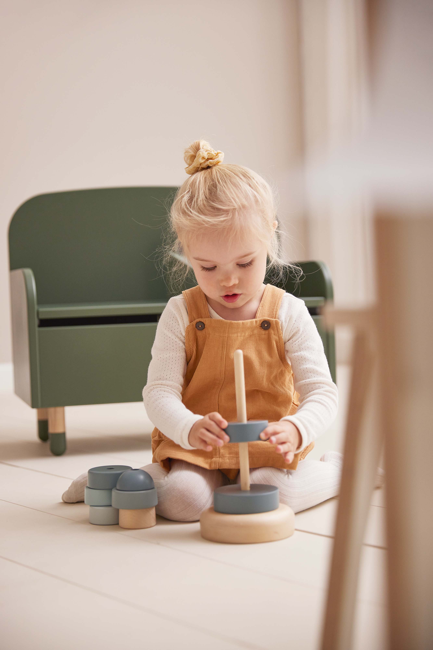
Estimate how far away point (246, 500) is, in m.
0.857
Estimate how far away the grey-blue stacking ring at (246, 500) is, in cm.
86.3
